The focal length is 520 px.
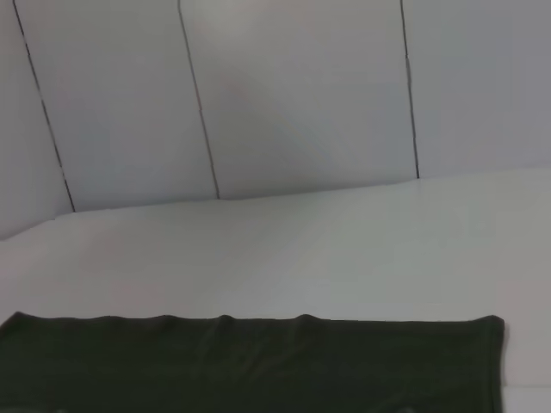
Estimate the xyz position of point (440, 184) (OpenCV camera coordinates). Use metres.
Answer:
(0.260, -0.040, 0.853)

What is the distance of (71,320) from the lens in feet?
1.923

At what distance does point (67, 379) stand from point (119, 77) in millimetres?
720

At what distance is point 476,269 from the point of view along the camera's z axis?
1.746 feet

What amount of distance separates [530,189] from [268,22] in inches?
19.60

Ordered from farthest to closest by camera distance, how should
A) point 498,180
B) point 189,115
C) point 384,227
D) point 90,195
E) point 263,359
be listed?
point 90,195 → point 189,115 → point 498,180 → point 384,227 → point 263,359

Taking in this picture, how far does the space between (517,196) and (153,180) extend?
69.2 cm

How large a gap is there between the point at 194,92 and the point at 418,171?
43.9cm

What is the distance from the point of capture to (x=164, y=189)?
1083mm

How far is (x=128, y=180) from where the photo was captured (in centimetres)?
111.0

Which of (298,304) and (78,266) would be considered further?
(78,266)

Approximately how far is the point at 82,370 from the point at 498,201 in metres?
0.564

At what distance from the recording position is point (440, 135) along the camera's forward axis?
0.866 metres

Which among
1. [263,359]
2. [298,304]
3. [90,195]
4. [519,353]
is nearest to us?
[519,353]

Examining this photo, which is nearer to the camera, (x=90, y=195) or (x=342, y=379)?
(x=342, y=379)

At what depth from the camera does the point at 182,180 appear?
1.059m

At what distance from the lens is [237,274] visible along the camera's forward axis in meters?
0.639

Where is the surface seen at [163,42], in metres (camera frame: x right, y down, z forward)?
(-0.219, -0.311, 0.980)

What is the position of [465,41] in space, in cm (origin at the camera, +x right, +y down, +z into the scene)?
(28.5, -25.8, 81.3)

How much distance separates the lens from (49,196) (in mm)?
1147

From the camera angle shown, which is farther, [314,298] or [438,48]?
[438,48]

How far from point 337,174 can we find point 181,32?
1.269 feet

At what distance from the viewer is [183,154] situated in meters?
1.039
